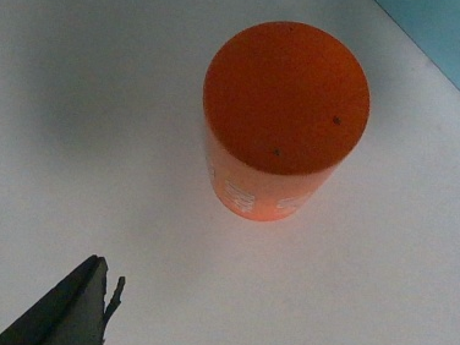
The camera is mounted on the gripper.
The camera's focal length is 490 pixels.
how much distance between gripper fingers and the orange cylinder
Approximately 0.051m.
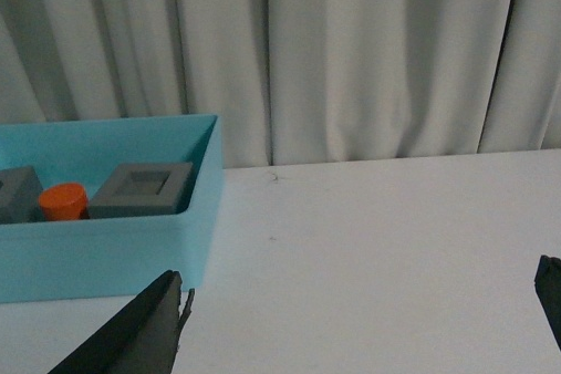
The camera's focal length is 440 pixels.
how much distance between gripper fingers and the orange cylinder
Approximately 0.440m.
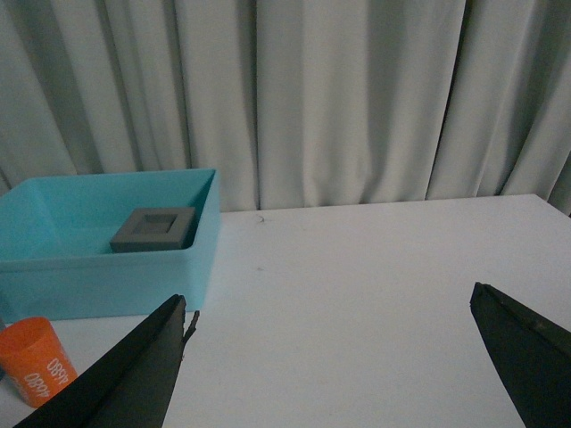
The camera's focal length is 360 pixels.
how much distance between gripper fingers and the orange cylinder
Approximately 0.342m.
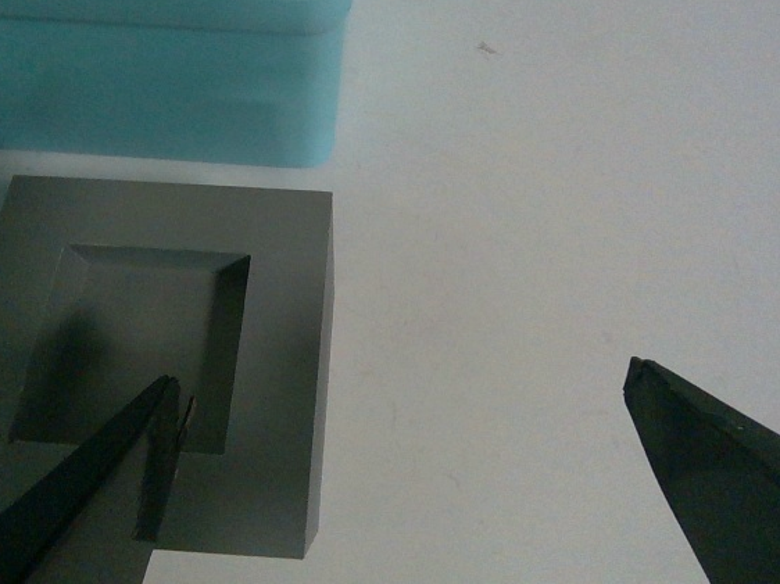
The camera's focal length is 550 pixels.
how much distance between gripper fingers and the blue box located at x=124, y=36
Approximately 0.137m.
